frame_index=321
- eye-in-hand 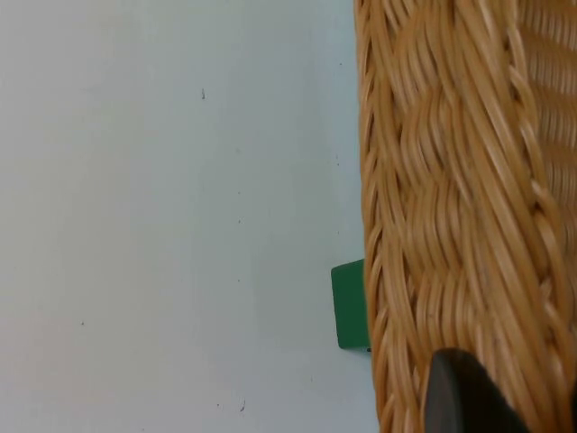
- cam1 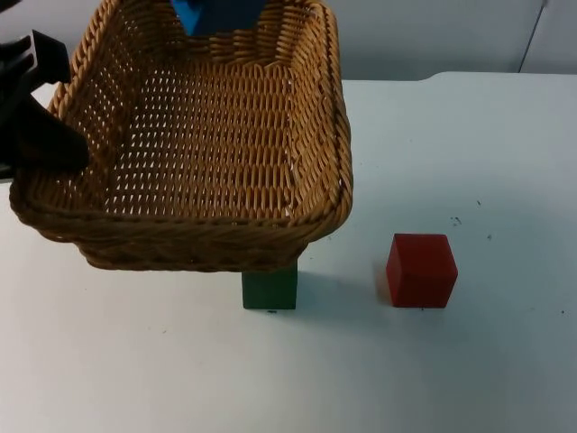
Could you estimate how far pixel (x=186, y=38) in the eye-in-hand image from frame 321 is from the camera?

35.3cm from the camera.

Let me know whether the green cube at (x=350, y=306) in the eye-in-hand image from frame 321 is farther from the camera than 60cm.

no

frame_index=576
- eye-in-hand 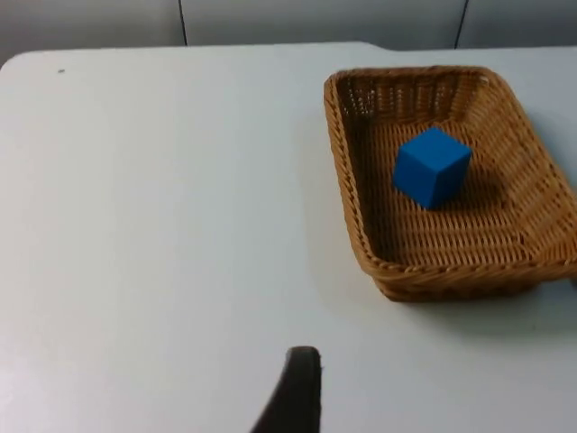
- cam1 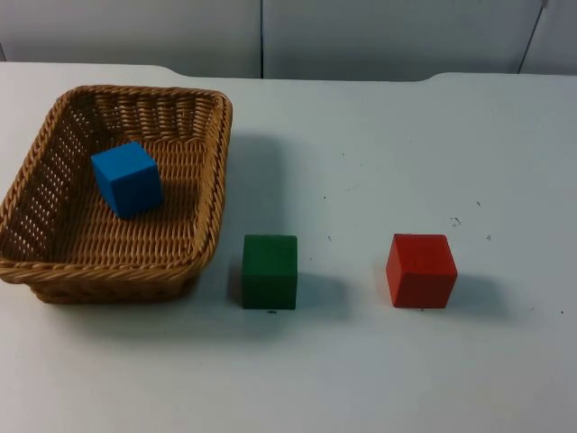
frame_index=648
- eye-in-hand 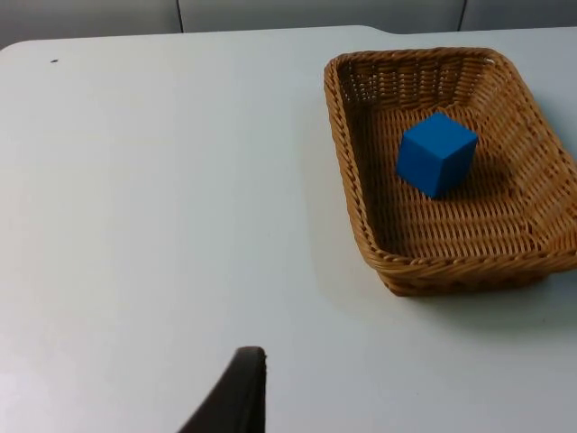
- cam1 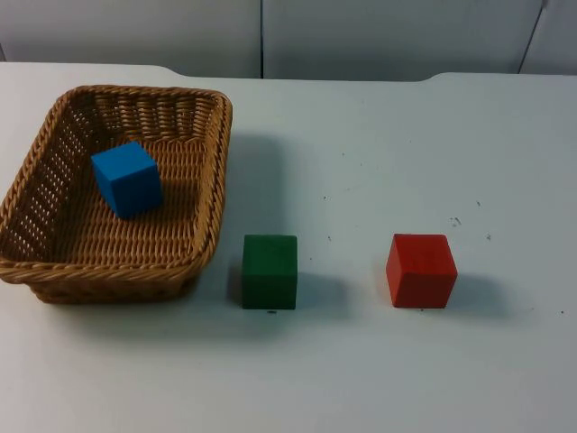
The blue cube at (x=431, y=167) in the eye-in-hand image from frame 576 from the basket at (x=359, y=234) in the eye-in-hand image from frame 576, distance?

Around 11.4cm, point to point.

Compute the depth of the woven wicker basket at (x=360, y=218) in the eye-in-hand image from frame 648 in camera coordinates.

The depth is 45.2cm.

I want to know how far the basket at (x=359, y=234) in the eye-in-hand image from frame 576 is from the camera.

It's roughly 46.0cm from the lens.

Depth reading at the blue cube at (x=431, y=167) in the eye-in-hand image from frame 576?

Looks like 51.9cm.

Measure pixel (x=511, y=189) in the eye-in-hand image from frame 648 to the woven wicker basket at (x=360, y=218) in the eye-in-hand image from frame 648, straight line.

Approximately 18.6cm.

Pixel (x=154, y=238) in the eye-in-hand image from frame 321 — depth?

Roughly 30.2cm.

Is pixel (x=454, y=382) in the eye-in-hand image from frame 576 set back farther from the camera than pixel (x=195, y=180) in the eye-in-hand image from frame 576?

no

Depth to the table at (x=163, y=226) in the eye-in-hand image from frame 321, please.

I'd estimate 30.7cm.

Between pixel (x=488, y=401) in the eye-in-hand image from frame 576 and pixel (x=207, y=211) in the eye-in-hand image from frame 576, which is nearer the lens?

Pretty sure it's pixel (x=488, y=401) in the eye-in-hand image from frame 576.

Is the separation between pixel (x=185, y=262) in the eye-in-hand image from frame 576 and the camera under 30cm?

no

